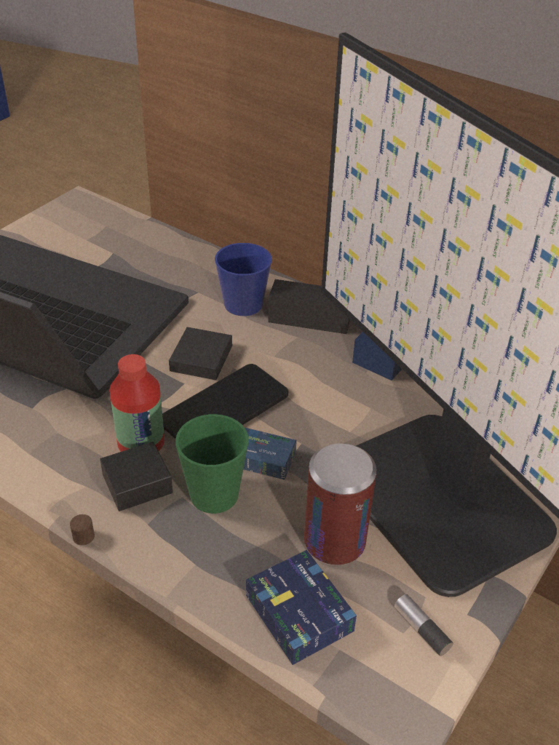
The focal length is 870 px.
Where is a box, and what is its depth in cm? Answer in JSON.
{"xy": [300, 606], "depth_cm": 83.9}
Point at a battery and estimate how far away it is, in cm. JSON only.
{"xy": [423, 625], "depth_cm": 84.1}
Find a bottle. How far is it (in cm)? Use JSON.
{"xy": [136, 405], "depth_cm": 96.0}
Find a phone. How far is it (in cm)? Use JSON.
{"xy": [229, 399], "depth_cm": 108.2}
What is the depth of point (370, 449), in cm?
102.2
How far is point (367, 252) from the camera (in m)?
0.931
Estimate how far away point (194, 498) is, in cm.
94.9
